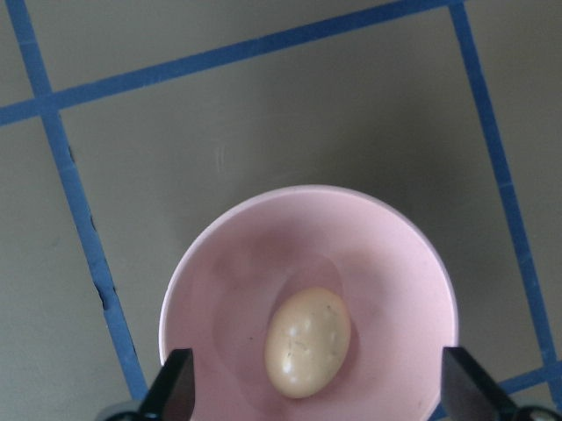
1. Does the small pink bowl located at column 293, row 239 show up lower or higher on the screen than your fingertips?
The small pink bowl located at column 293, row 239 is higher in the photo.
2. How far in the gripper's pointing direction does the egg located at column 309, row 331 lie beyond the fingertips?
0.044 meters along the approach axis.
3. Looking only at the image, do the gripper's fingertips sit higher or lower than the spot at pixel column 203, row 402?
The gripper's fingertips are higher in the image.
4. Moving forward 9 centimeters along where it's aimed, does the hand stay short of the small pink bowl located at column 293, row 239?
no
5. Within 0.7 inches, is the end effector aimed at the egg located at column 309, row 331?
yes
